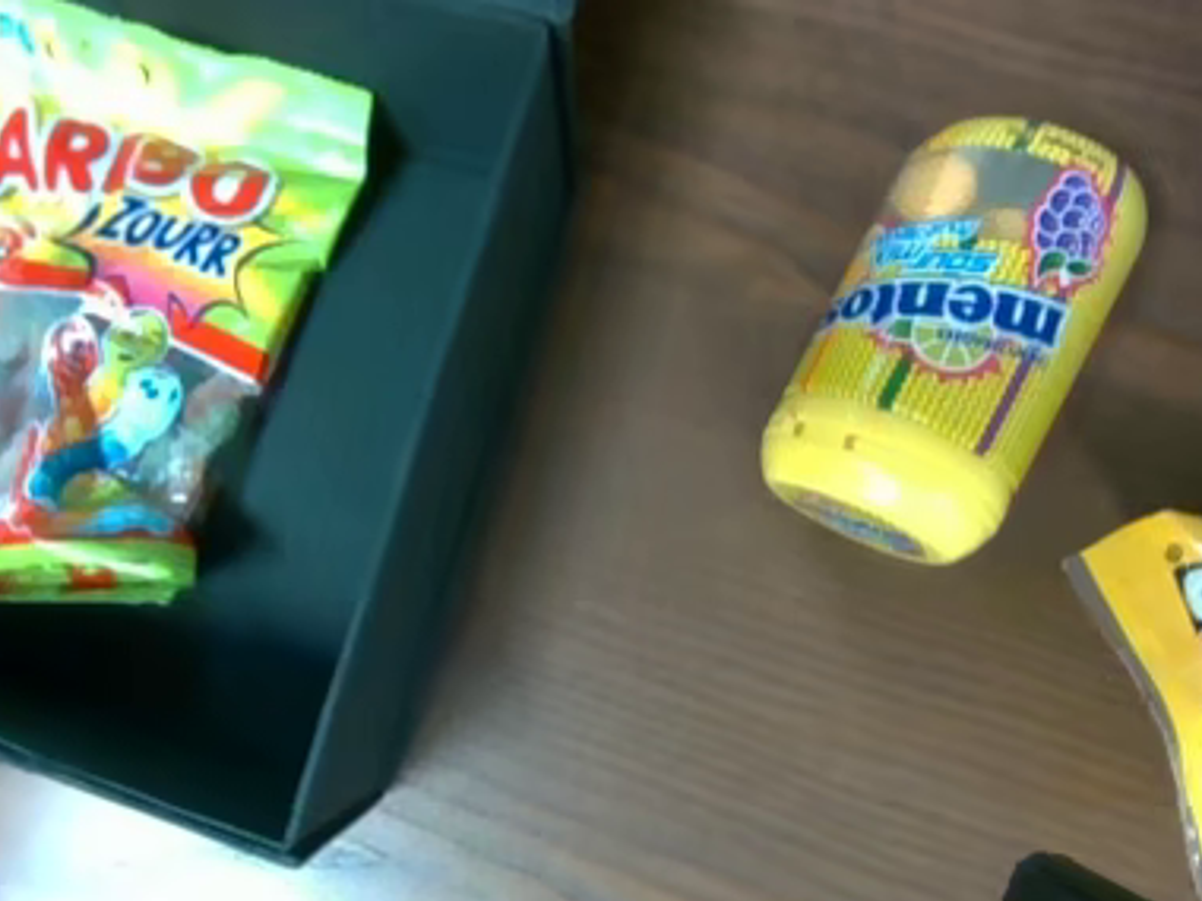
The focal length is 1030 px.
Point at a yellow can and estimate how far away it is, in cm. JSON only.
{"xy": [978, 289], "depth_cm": 21.6}
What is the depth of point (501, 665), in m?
0.282
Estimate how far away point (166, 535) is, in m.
0.268
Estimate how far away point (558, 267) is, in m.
0.285
